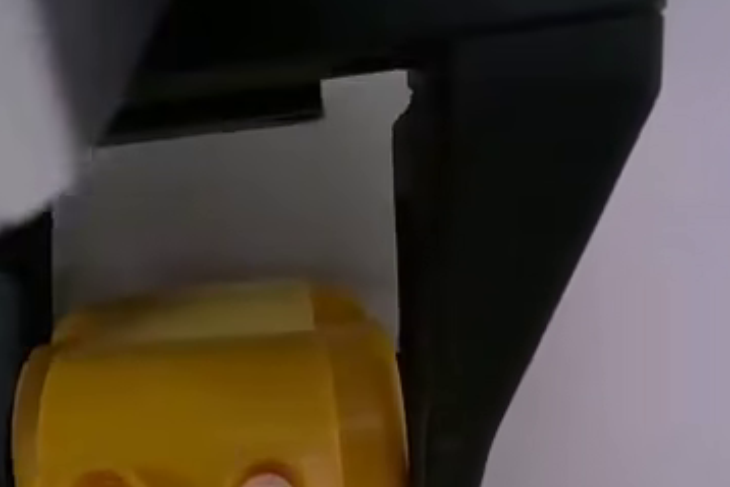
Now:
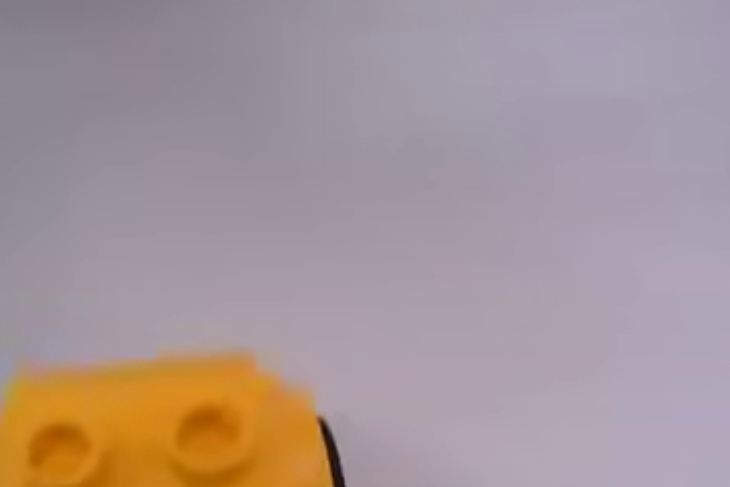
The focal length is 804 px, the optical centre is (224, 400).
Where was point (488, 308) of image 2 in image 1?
hidden
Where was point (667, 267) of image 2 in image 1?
out of view
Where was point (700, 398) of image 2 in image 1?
out of view
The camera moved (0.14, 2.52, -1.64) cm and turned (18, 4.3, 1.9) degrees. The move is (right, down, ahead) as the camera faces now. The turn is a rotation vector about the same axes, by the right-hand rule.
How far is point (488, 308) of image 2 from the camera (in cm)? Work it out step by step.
Same point in image 1: hidden, so can't triangulate
Estimated depth ≈ 17.9 cm
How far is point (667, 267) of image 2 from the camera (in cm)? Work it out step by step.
Same point in image 1: out of view, so can't triangulate
Estimated depth ≈ 18.5 cm
